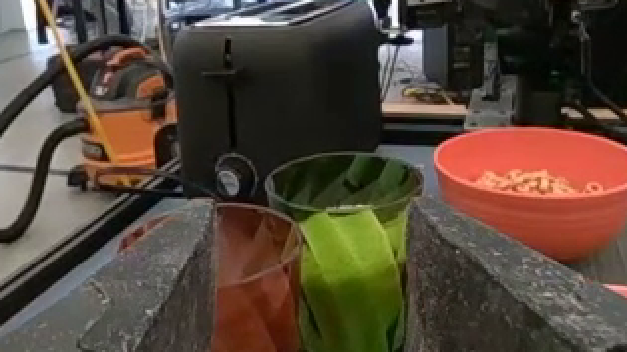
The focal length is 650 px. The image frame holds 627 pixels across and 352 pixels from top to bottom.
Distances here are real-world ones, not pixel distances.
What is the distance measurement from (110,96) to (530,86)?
2349 mm

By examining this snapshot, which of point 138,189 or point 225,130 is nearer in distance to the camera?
point 225,130

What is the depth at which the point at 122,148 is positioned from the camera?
2.742 meters

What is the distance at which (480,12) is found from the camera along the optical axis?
55.3 cm

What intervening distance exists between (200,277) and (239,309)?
7.72 inches

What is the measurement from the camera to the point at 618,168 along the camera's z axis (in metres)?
0.509

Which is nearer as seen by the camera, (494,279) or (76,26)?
(494,279)

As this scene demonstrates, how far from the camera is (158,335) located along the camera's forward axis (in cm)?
6.7

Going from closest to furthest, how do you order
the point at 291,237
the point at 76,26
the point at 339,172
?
the point at 291,237 < the point at 339,172 < the point at 76,26

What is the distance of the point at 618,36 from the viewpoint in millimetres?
972

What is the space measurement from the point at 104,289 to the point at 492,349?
47 millimetres

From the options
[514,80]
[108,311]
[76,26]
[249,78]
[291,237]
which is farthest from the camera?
[76,26]

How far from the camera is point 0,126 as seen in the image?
8.028ft

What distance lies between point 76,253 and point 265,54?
228 mm

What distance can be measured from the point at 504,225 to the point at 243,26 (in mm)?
252

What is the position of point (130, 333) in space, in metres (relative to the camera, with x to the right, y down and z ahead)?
(-0.018, 0.015, 0.063)

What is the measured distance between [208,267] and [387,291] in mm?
282

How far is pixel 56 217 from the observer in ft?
8.658

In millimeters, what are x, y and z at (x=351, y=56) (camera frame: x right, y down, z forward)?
(35, -115, 615)

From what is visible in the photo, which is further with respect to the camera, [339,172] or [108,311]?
[339,172]

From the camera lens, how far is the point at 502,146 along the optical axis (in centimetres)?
57.0

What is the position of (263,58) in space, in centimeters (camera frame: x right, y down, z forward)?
(-4.1, -9.5, 51.1)

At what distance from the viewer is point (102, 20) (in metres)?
4.329
